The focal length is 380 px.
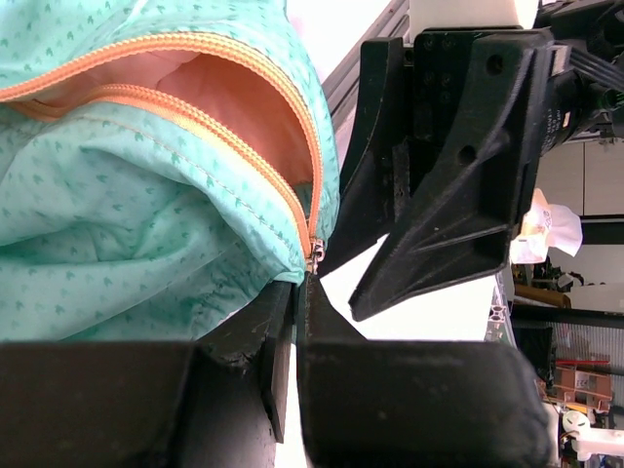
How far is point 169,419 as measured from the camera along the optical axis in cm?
3.5

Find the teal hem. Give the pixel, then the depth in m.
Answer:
(127, 224), 0.124 m

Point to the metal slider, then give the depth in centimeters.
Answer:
(314, 255), 14.6 centimeters

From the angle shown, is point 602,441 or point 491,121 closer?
point 491,121

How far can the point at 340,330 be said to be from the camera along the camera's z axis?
0.286 ft

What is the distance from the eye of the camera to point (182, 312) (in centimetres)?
13.6

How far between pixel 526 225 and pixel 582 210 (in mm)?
2540

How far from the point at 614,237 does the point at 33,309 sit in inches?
133.87

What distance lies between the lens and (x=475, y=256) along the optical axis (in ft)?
0.600

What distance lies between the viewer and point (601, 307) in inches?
151.43

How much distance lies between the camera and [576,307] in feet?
13.051

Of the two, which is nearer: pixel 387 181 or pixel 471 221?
pixel 471 221

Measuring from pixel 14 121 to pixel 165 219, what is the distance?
0.203ft

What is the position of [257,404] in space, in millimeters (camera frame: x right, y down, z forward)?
(-9, 28, 65)

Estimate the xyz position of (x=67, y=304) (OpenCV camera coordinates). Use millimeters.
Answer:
(-75, 21, 116)

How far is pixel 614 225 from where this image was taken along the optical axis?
2.631m

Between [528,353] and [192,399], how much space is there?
13.927 ft

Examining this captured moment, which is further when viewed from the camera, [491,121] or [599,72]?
[599,72]

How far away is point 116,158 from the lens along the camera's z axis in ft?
0.369
